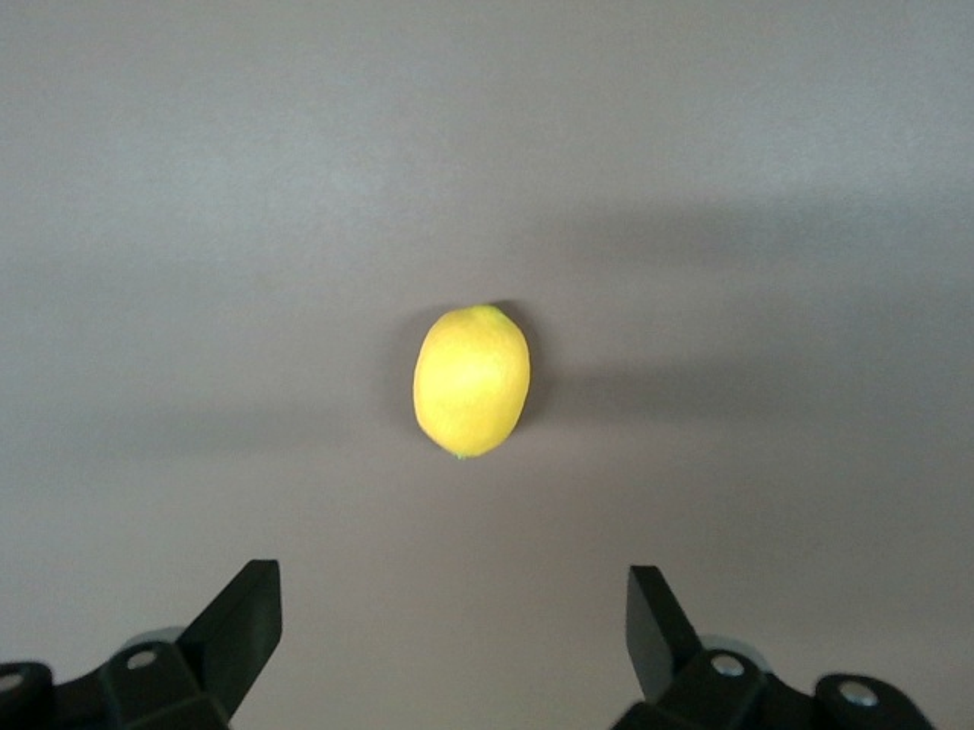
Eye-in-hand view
Input: Would a ruler show the lemon as wider than 3cm? (yes/no)
Output: Yes
Input: For this image, determine the depth of the lemon. I need it in cm. No need to be exact. Just the number.
Output: 30
